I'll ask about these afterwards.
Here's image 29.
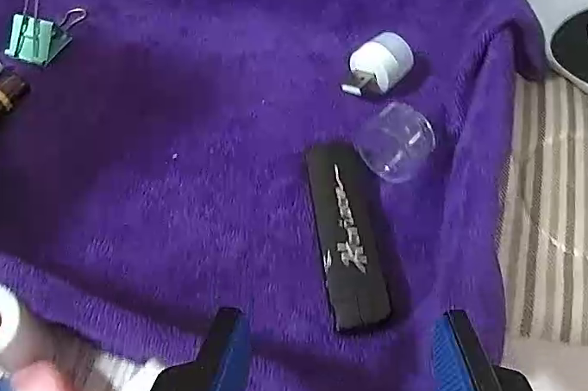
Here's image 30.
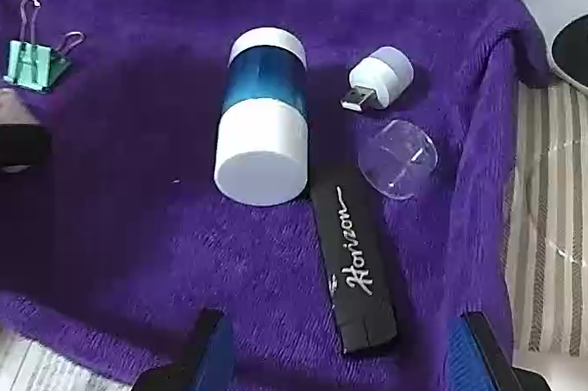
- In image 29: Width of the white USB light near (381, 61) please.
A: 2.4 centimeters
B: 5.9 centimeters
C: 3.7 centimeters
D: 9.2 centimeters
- A: 2.4 centimeters
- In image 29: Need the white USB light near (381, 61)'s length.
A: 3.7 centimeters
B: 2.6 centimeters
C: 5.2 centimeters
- A: 3.7 centimeters
